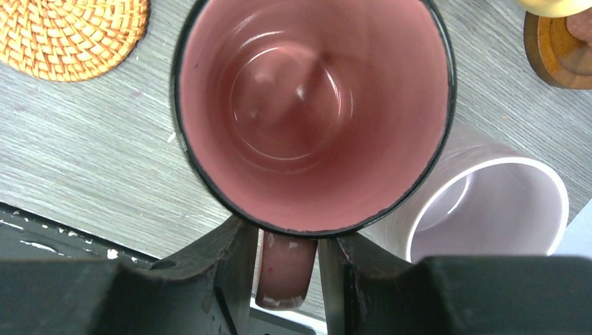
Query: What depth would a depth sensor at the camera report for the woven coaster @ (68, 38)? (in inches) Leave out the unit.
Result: 7.0
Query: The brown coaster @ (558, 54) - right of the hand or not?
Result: yep
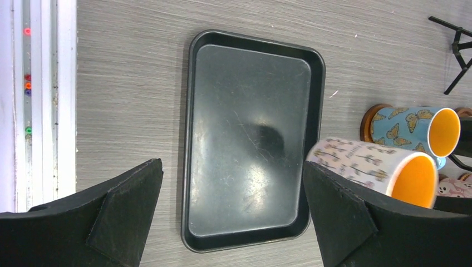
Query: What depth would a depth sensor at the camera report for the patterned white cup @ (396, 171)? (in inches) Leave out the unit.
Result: 8.9
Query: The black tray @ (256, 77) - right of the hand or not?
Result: yep
